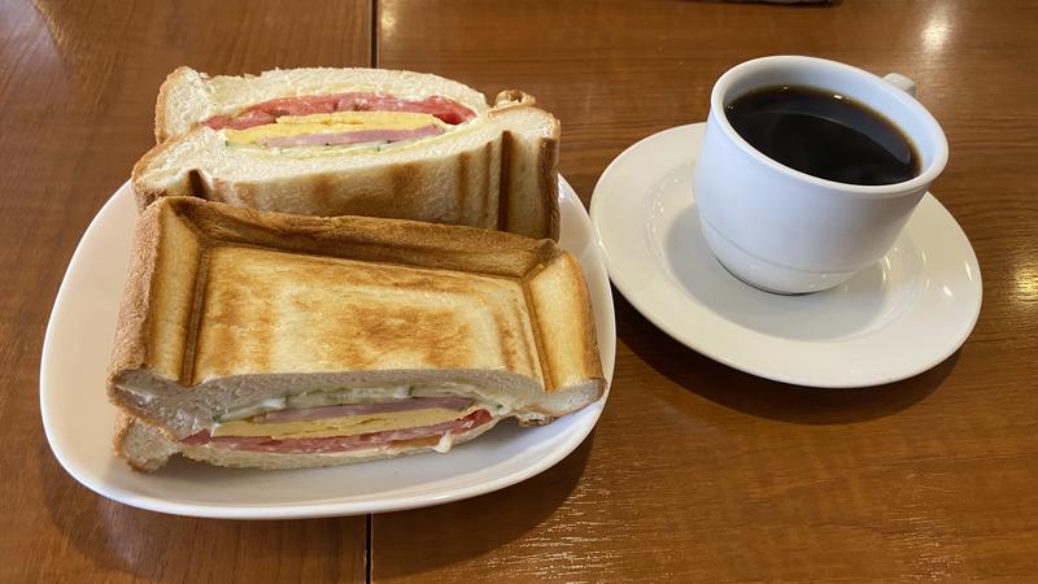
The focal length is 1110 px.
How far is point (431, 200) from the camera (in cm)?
39.9
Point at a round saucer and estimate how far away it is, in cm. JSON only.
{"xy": [766, 322], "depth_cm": 40.0}
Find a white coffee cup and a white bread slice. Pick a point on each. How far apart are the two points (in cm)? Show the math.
White coffee cup: pixel (799, 204), depth: about 36.7 cm
White bread slice: pixel (341, 314), depth: about 35.3 cm
Offset in the image plane: about 15.4 cm
Depth offset = 36.7 - 35.3 = 1.4 cm
Distance = sqrt(offset in the image plane^2 + depth offset^2) = sqrt(15.4^2 + 1.4^2) = 15.5 cm
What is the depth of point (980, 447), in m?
0.382
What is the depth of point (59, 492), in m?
0.349
